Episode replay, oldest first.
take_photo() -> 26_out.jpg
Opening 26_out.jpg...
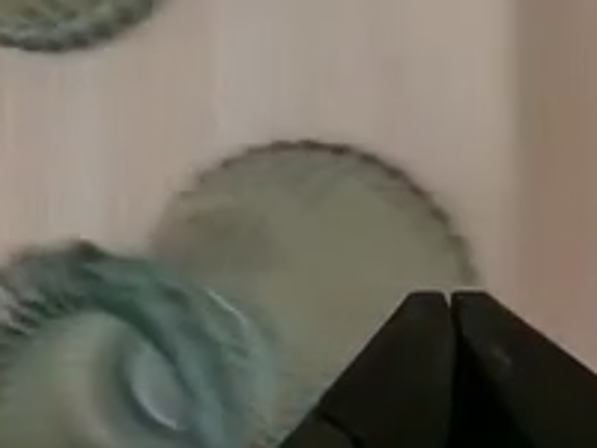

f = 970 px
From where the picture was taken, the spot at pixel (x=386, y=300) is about 183 millimetres away.
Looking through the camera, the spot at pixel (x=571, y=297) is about 319 millimetres away.
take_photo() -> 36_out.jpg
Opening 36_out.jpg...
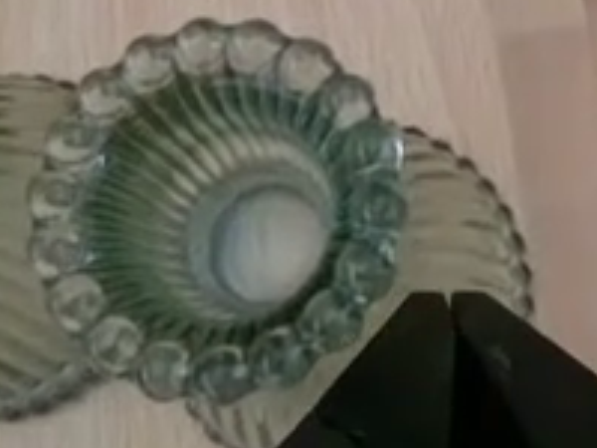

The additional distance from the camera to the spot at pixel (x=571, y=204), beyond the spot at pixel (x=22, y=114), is 128 millimetres.
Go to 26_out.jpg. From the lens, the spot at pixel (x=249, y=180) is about 195 millimetres away.
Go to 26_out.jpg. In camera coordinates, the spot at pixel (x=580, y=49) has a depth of 314 millimetres.
